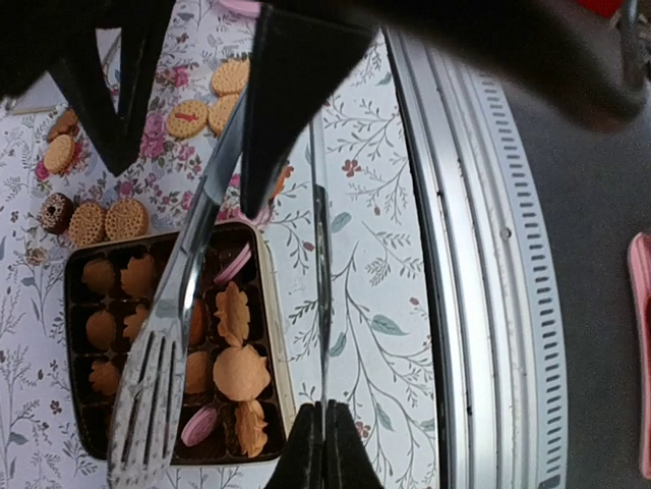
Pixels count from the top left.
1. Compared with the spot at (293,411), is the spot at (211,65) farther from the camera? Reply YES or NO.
YES
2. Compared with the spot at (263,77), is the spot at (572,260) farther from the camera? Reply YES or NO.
YES
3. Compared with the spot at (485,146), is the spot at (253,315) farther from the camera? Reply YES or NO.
NO
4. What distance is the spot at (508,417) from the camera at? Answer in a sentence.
In this image, the depth of the spot at (508,417) is roughly 26.1 cm.
